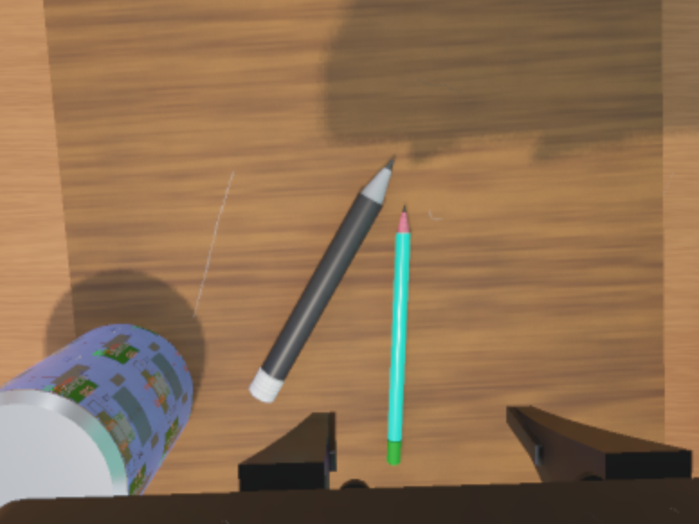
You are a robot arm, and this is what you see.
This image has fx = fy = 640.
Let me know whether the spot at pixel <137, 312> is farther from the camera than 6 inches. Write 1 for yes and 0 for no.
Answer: 1
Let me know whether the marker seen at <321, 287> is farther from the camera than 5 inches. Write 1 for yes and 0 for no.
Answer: 1
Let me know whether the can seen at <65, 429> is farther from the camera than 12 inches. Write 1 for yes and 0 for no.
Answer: 0
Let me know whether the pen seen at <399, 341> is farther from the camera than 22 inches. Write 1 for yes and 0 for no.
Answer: 0
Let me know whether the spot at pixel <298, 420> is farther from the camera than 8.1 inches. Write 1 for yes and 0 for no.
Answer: 1
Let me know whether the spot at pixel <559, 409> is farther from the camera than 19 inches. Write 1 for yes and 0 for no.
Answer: 0
